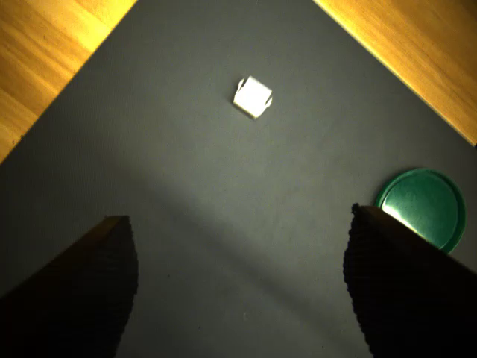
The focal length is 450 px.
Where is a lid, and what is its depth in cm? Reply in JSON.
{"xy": [422, 209], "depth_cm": 33.9}
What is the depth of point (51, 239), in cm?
29.5
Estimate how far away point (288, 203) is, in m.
0.323
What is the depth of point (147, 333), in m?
0.302
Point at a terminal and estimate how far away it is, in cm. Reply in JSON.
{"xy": [253, 96], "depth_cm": 30.4}
